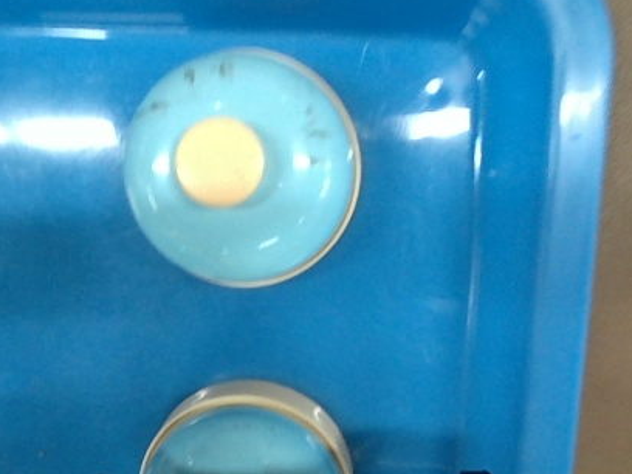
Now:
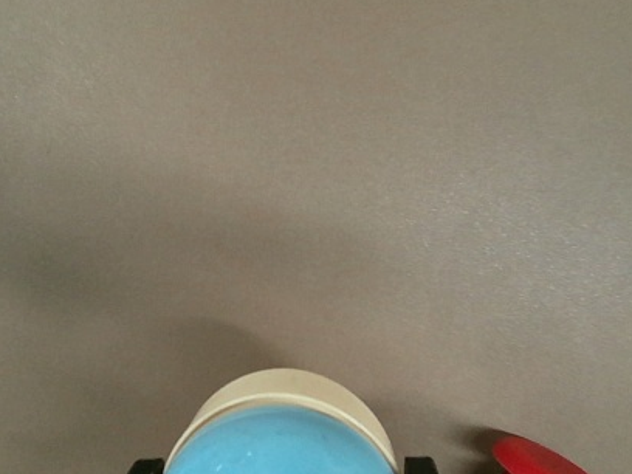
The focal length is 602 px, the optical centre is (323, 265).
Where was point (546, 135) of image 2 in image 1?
out of view
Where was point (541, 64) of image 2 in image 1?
out of view
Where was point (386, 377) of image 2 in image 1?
out of view
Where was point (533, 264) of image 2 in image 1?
out of view
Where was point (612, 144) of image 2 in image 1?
out of view
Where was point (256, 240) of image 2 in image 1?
out of view
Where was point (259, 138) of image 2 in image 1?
out of view
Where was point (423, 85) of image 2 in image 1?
out of view
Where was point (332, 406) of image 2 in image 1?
moved
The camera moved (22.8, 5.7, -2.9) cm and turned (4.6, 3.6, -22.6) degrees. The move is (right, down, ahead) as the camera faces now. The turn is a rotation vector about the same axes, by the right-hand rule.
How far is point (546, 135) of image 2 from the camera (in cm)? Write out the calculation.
Same point in image 1: out of view, so can't triangulate
Depth by eye: about 20.3 cm
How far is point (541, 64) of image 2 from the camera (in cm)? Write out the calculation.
Same point in image 1: out of view, so can't triangulate
Depth by eye: about 20.2 cm
